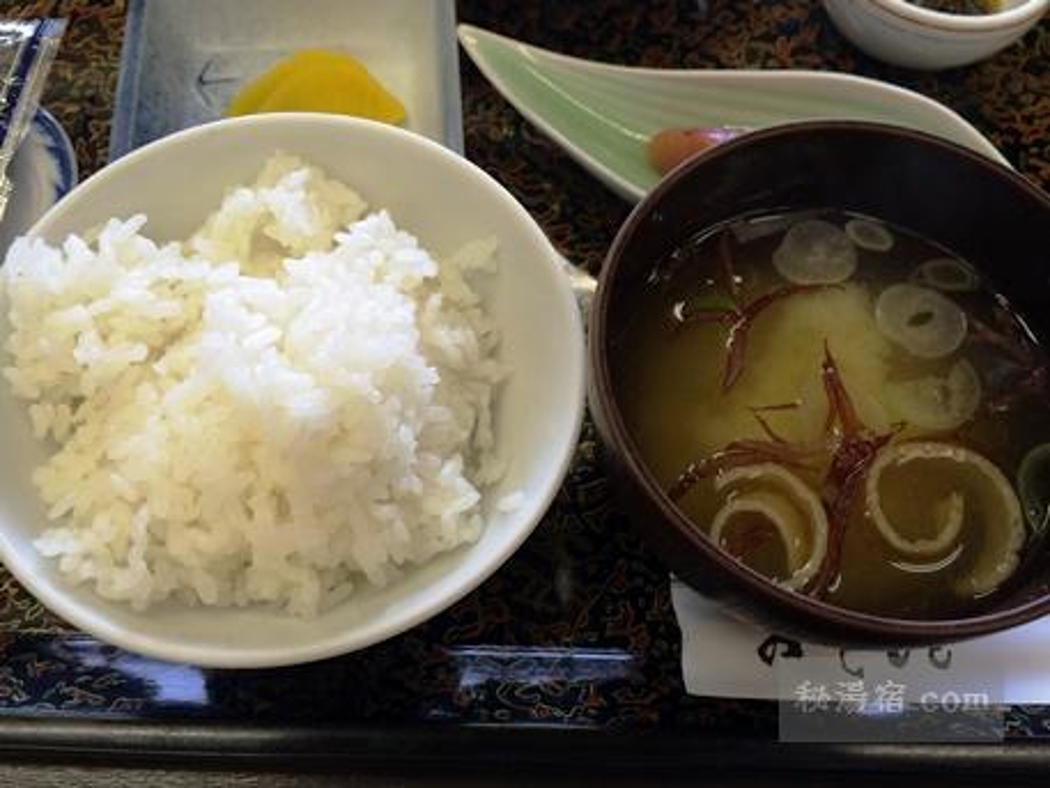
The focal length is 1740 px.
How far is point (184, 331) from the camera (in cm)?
40.3
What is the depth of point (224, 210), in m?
0.41
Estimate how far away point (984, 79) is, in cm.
48.5
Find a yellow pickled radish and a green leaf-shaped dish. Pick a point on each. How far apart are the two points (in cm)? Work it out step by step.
Yellow pickled radish: at (318, 88), depth ≈ 47.3 cm
Green leaf-shaped dish: at (683, 99), depth ≈ 46.3 cm
Offset across the image ≈ 9.8 cm
Depth offset = 47.3 − 46.3 = 1.0 cm
Straight-line distance = √(offset across the image² + depth offset²) = √(9.8² + 1.0²) = 9.9 cm
